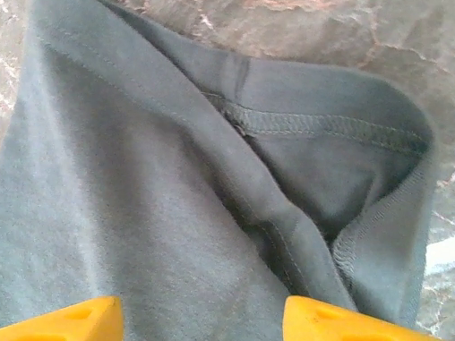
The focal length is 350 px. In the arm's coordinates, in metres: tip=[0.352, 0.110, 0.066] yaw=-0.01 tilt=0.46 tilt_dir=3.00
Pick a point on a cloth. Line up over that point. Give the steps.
Cloth: pixel (176, 176)
Spot straight below the gripper: (236, 261)
Error right in the image ≈ -0.027 m
Error up in the image ≈ 0.022 m
Image right, in the arm's axes = (cos(yaw), sin(yaw)) = (cos(-0.01), sin(-0.01)) = (1.000, -0.010)
Image up, in the arm's axes = (-sin(yaw), cos(yaw)) = (0.010, 1.000)
Move = error right * image right + error up * image up = -0.027 * (1.000, -0.010) + 0.022 * (0.010, 1.000) = (-0.027, 0.022) m
New position = tip + move = (0.352, 0.110) + (-0.027, 0.022) = (0.325, 0.132) m
Distance to move = sqrt((-0.027)^2 + 0.022^2) = 0.035 m
Lined up before moving (within 0.02 m)? 0.035 >= 0.02, so no
